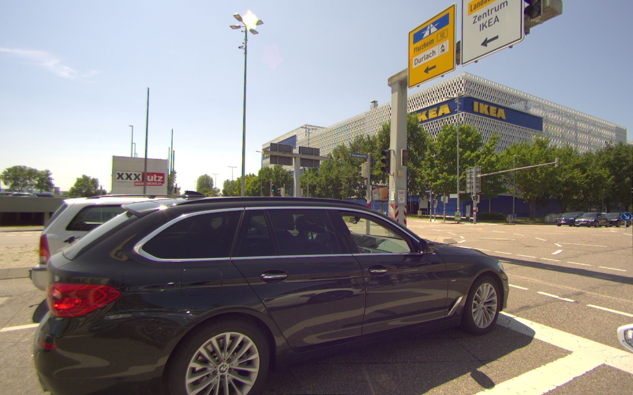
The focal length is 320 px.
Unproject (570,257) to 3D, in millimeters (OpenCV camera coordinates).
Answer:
(6975, 1523, 8986)

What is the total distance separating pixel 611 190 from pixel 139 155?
279ft

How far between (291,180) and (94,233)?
26410mm

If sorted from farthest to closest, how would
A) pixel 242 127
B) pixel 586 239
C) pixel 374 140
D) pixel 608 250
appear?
pixel 374 140 > pixel 242 127 > pixel 586 239 > pixel 608 250

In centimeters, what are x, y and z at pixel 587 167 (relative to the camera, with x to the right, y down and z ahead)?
(4689, -548, 5656)

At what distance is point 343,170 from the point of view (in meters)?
72.9

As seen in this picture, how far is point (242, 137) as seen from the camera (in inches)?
914

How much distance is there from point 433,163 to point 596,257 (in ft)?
156

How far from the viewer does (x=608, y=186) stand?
2631 inches

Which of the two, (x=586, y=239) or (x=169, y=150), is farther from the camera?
(x=169, y=150)

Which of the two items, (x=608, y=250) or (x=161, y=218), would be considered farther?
(x=608, y=250)

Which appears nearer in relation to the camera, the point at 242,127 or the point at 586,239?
the point at 586,239

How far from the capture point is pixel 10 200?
2712 cm

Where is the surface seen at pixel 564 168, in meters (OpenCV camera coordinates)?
(36.92, -4.49, 48.71)

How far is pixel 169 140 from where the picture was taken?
145ft

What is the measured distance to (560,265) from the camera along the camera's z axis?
7.66 m

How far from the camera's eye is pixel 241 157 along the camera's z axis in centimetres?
2324

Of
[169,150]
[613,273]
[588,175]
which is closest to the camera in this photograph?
[613,273]

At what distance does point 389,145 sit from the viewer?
1155 centimetres

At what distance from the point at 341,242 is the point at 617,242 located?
14801 mm

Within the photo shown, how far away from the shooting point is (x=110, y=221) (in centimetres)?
233

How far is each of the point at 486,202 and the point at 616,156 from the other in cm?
2614

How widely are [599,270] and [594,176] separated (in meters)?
63.0
